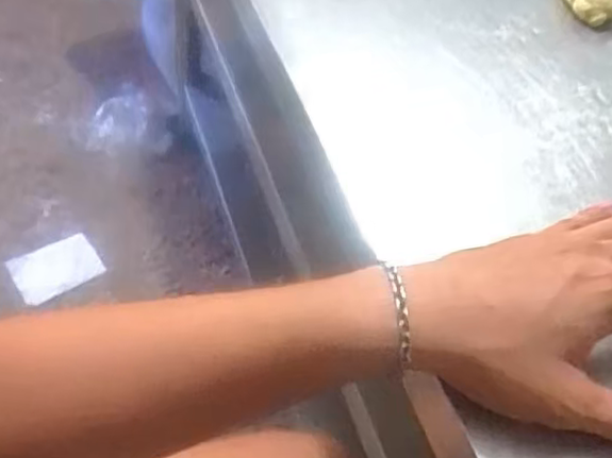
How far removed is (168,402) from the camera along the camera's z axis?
371 millimetres

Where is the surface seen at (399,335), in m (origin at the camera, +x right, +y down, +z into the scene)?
(0.041, 0.048, 0.341)

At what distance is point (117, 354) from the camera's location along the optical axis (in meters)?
0.375

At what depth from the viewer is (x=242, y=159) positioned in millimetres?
1474

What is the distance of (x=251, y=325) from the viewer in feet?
1.227

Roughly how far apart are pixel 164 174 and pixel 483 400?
1113 millimetres

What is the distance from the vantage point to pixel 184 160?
58.02 inches

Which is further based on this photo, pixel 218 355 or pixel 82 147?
pixel 82 147

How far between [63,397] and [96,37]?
1.363 meters

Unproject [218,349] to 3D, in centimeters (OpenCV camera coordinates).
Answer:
(-4.5, 6.0, 37.2)

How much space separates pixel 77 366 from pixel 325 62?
0.515 metres

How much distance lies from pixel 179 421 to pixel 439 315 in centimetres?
14.0

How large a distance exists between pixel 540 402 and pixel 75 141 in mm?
1308

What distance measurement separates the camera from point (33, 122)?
1522mm

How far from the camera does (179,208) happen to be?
54.29 inches

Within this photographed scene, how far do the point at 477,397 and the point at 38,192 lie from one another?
3.854 feet

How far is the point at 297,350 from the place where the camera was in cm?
35.8

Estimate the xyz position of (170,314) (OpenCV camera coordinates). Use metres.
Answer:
(-0.072, 0.044, 0.386)

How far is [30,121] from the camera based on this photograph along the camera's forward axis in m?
1.526
